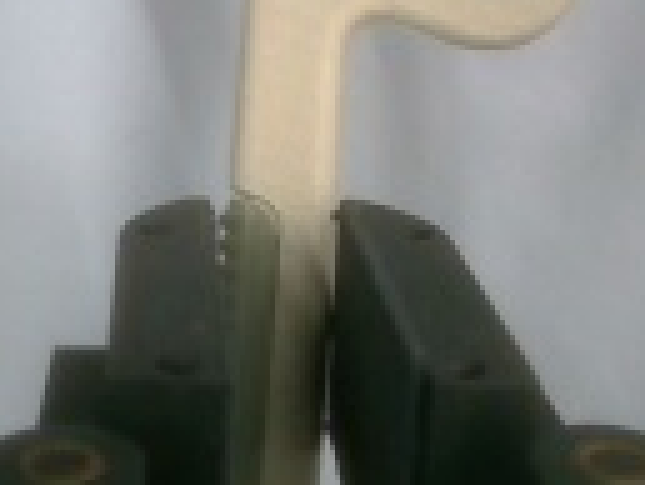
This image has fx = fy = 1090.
From the viewpoint of this photo, the point at (217, 287) is 8 cm away.
From the camera's viewpoint, the farther of the point at (382, 392) and the point at (632, 297) is the point at (632, 297).
From the lens, the point at (252, 432) is about 9 cm away.
The estimated distance from the point at (382, 392) to the point at (622, 222) is 8 cm.
distance from the point at (632, 297) to the point at (217, 287) is roughly 8 cm
Going straight from the point at (387, 297) to the point at (252, 432) covers 2 cm.
In camera coordinates, the point at (387, 297) has a depth of 8 cm.
